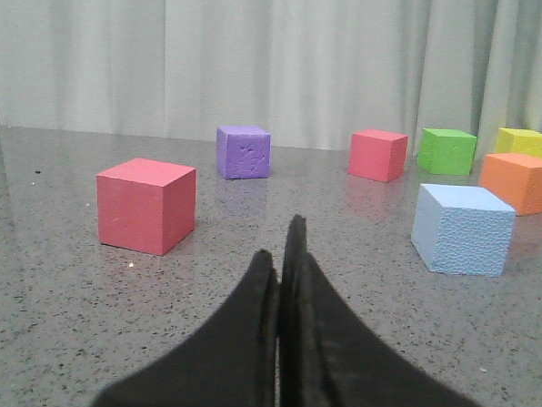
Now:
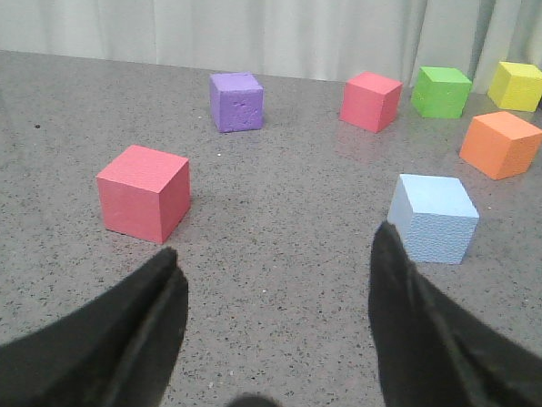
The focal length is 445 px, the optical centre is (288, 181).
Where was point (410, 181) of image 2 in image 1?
[434, 188]
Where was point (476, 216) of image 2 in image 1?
[512, 211]
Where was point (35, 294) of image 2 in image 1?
[11, 293]
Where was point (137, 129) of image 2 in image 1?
hidden
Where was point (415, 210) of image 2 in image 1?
[444, 205]
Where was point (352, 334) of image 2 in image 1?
[389, 333]
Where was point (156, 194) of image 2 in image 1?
[161, 188]
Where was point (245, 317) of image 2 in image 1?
hidden
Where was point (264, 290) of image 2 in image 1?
hidden
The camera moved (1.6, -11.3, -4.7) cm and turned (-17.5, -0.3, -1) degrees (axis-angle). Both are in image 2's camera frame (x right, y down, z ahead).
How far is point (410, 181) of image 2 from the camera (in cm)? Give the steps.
In image 1: (434, 188)
Lens distortion: small
Corrected for the turn = (434, 188) rotated by (17.5, 0.3, 1) degrees = (444, 51)
Shift in y = 51 - 181 = -130 px
Pixels from centre = 51 - 181 = -130 px
Depth = (focal length * move down - pixels from centre * move ahead) / shift = (445 * (-11.3) - (-130) * (-4.7)) / (-130) = (-5028.5 - 611) / (-130) = -5639.5 / (-130) = 43.4 cm
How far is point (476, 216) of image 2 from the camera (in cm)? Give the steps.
In image 1: (512, 211)
Lens distortion: small
Corrected for the turn = (512, 211) rotated by (17.5, 0.3, 1) degrees = (521, 77)
Shift in y = 77 - 216 = -139 px
Pixels from centre = 77 - 181 = -104 px
Depth = (focal length * move down - pixels from centre * move ahead) / shift = (445 * (-11.3) - (-104) * (-4.7)) / (-139) = (-5028.5 - 488.8) / (-139) = -5517.3 / (-139) = 39.7 cm
